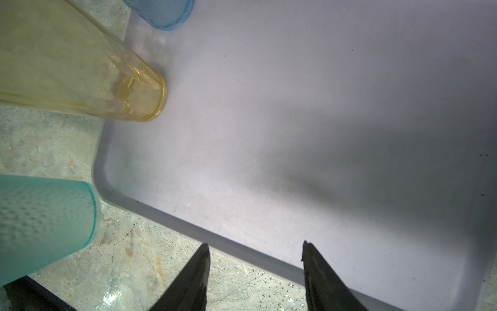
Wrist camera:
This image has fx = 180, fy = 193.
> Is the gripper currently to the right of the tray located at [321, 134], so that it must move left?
no
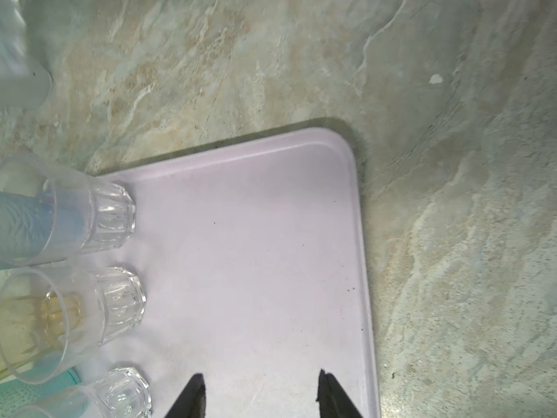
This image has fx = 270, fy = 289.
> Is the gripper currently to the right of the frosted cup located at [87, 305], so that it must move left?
yes
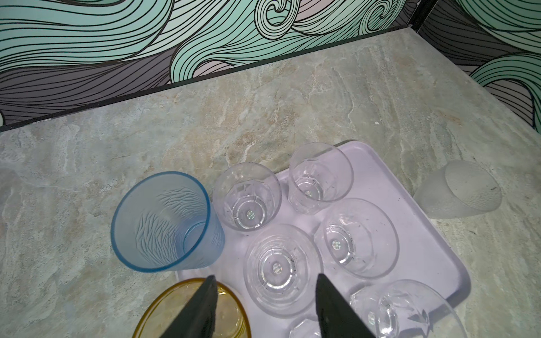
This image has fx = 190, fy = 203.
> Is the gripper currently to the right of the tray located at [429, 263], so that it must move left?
no
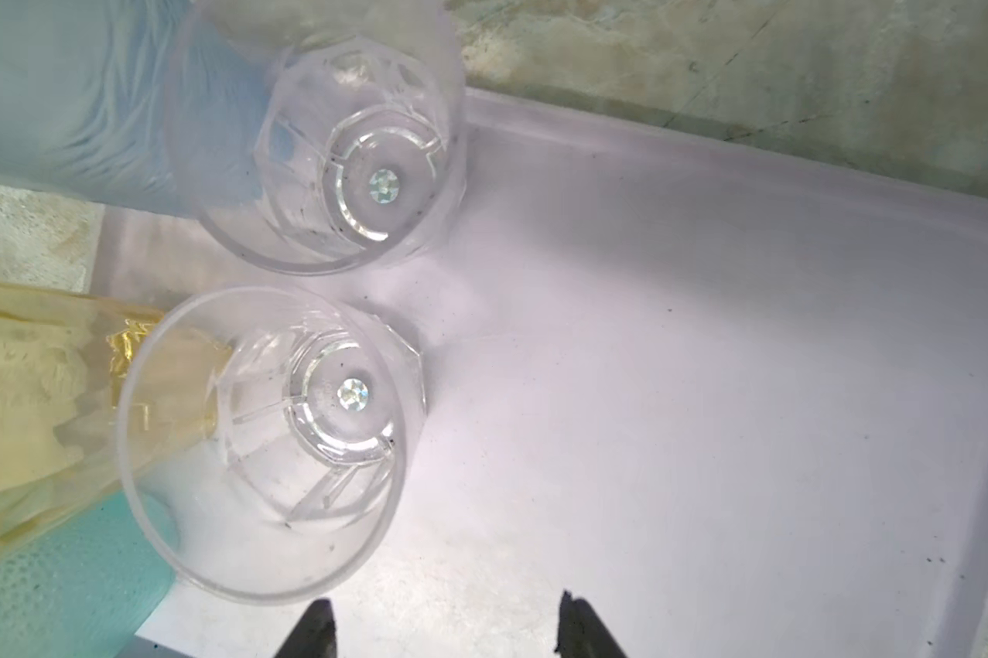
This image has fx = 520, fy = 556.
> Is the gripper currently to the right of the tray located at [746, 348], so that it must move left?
no
